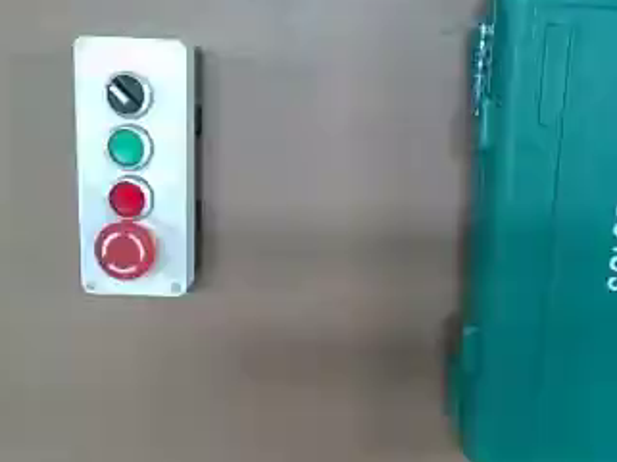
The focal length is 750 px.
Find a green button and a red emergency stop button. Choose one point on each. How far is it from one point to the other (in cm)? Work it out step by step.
Green button: at (127, 147), depth ≈ 47.9 cm
Red emergency stop button: at (123, 243), depth ≈ 48.5 cm
Offset across the image ≈ 6.2 cm
Depth offset = 48.5 - 47.9 = 0.6 cm
Total distance = sqrt(offset across the image^2 + depth offset^2) = sqrt(6.2^2 + 0.6^2) = 6.2 cm
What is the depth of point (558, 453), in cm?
53.8
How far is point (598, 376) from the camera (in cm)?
52.5
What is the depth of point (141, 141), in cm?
47.8
